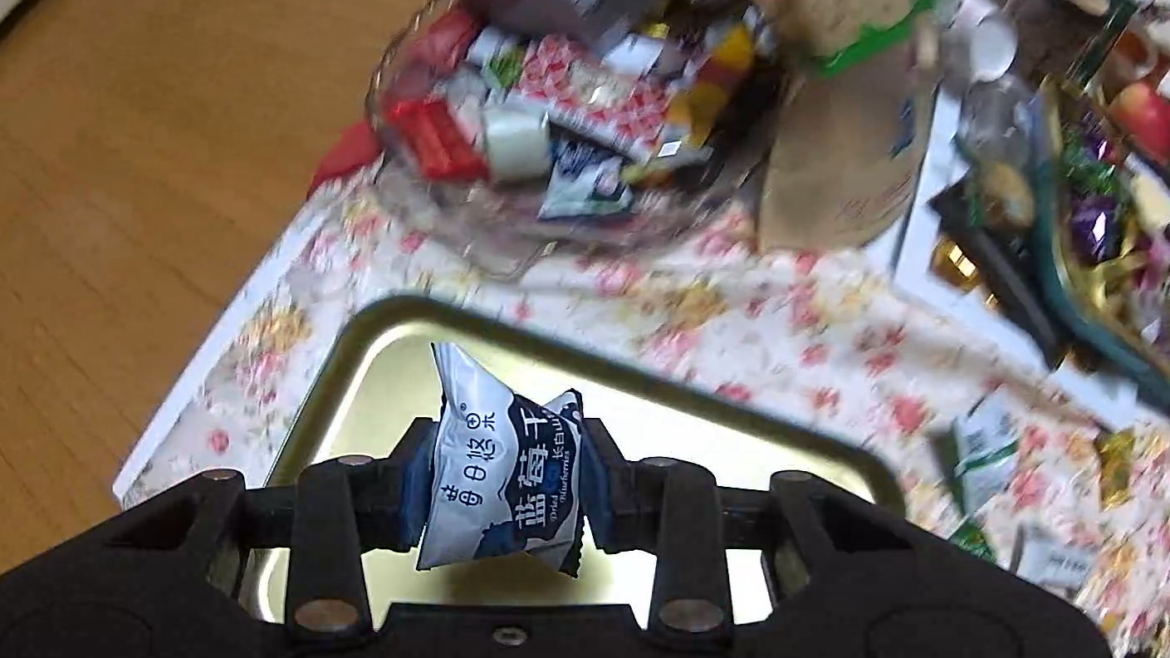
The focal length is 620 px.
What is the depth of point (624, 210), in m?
0.329
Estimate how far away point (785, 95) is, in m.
0.270
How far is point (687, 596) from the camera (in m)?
0.064
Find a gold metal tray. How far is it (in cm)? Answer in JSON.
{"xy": [379, 382], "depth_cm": 31.8}
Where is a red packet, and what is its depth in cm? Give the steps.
Position in the image: (599, 105)
Edges: (525, 61), (660, 130)
Size in the image = √((660 − 525)² + (130 − 61)²) = 152 px
Actual size ≈ 8.5 cm
Depth = focal length × actual size / size in the image = 620 × 8.5 / 152 = 34.7 cm
